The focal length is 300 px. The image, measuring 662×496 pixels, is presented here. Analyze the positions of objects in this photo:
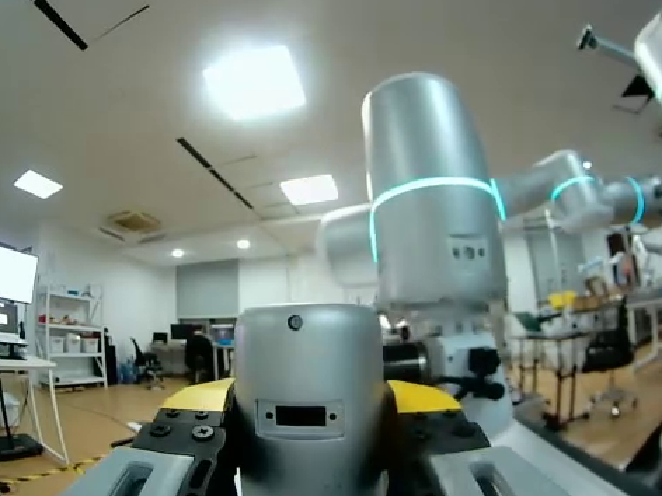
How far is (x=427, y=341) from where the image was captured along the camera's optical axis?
0.570ft

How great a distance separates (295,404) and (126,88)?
239.5 centimetres

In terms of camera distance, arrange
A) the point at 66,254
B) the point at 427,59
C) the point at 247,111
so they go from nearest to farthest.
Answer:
the point at 427,59 → the point at 247,111 → the point at 66,254

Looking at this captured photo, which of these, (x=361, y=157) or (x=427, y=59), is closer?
(x=427, y=59)

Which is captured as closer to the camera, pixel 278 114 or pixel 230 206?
pixel 278 114

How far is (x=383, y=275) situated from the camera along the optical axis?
197 mm

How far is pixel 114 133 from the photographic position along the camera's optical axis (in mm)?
1943

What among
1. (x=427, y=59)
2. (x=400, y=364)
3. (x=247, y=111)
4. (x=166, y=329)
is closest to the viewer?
(x=400, y=364)

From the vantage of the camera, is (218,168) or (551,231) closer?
(218,168)

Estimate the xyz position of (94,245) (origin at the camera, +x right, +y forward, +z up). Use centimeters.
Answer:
(-401.5, 390.4, 6.6)

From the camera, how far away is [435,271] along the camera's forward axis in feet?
0.54

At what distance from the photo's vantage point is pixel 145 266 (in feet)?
16.41

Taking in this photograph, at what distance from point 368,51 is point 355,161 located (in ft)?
4.70

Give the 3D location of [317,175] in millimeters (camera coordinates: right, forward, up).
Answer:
(-145, 3263, 809)

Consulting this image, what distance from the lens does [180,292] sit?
5.32 meters

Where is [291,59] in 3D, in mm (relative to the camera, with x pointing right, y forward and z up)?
(-239, 1606, 1203)

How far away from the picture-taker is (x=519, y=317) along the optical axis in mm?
2184

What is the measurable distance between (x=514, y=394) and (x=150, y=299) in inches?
231.87

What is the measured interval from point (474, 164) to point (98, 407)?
4034mm

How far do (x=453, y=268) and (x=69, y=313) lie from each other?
207.94 inches

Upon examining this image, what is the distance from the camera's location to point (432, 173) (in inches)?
7.05

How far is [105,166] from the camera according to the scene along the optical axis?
232.2cm

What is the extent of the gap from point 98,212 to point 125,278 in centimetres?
178.9
